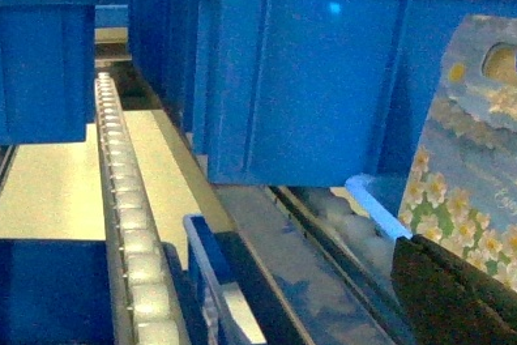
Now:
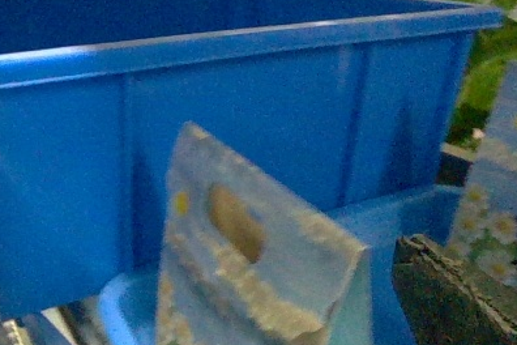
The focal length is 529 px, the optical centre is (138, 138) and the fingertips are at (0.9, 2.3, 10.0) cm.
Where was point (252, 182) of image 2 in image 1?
out of view
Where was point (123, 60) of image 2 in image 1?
out of view
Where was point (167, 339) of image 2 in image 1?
[415, 204]
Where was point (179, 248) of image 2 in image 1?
[446, 116]
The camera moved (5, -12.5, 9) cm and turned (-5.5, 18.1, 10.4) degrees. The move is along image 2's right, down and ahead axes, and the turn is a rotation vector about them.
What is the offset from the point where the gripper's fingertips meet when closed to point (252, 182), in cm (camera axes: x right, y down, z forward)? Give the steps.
Same point in image 1: out of view, so can't triangulate
Depth by eye: about 20.7 cm
Right of the camera = (x - centre x) * depth / focal length = (252 - 138) * 20.7 / 529 = 4.5 cm
Down from the camera = (y - centre y) * depth / focal length = (182 - 138) * 20.7 / 529 = 1.7 cm
Offset = (right, down, depth) - fingertips = (4.5, 1.7, 20.7) - (0.9, 2.3, 10.0) = (3.6, -0.6, 10.7) cm
Would the fingertips close on that exact spot? no
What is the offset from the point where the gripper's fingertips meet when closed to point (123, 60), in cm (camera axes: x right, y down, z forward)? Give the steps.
Same point in image 1: out of view, so can't triangulate
Depth by eye: about 28.6 cm
Right of the camera = (x - centre x) * depth / focal length = (123 - 138) * 28.6 / 529 = -0.8 cm
Down from the camera = (y - centre y) * depth / focal length = (60 - 138) * 28.6 / 529 = -4.2 cm
Offset = (right, down, depth) - fingertips = (-0.8, -4.2, 28.6) - (0.9, 2.3, 10.0) = (-1.7, -6.5, 18.6) cm
Would the fingertips close on that exact spot? no
